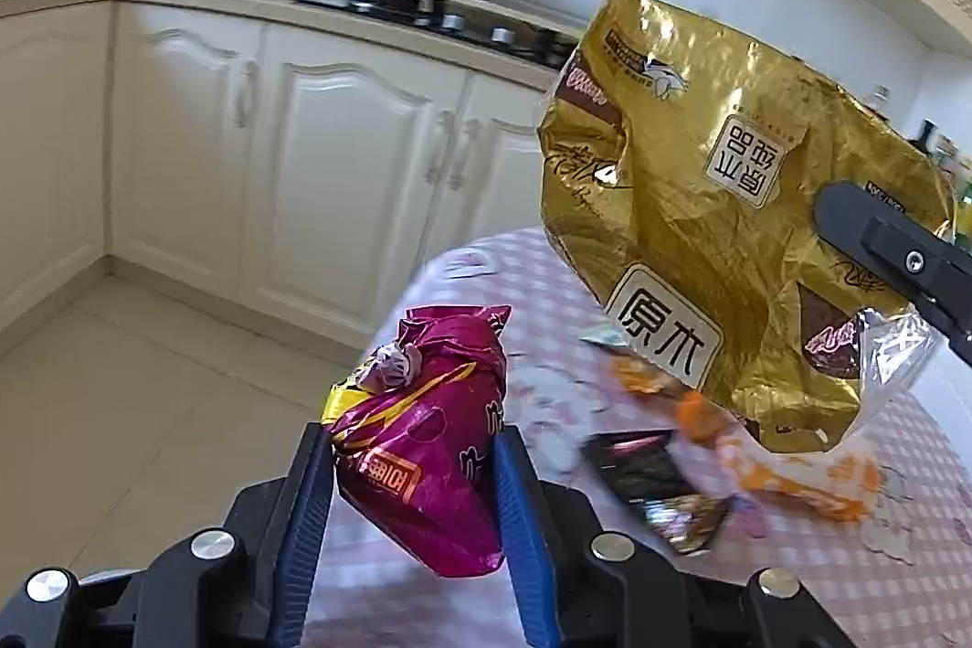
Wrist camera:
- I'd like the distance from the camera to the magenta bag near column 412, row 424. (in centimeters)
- 11.5 centimeters
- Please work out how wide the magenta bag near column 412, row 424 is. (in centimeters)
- 3.4 centimeters
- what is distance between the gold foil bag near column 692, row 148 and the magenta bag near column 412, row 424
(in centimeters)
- 11.4 centimeters
